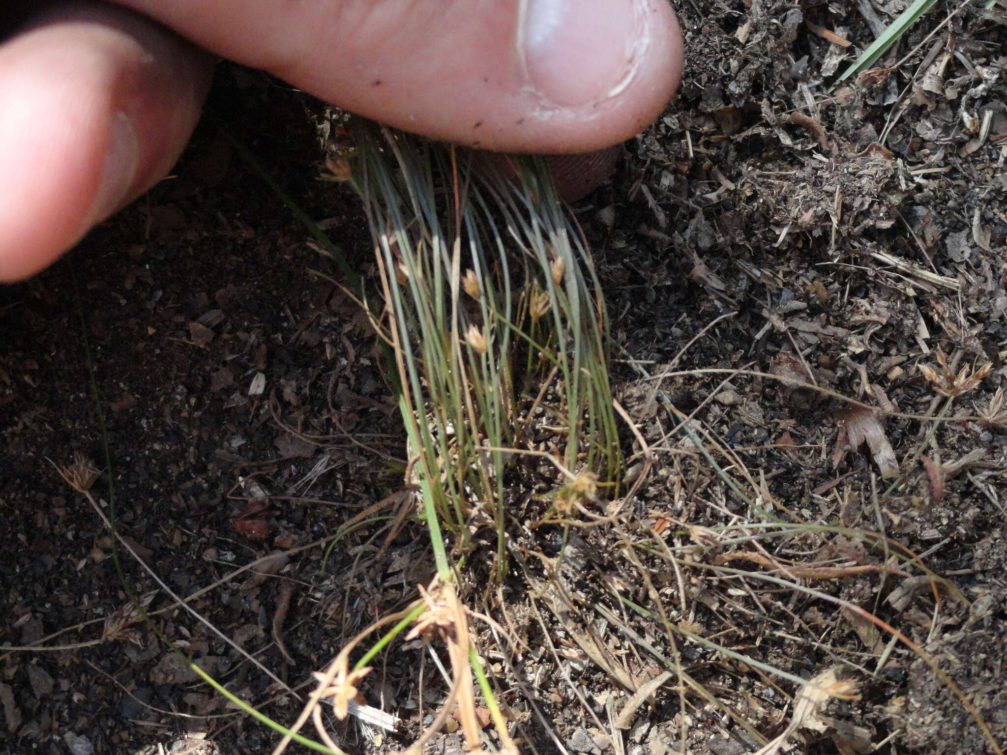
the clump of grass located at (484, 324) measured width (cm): 2.3
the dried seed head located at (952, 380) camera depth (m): 0.118
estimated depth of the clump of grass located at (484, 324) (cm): 11.0
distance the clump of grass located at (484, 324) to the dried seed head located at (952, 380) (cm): 5.2
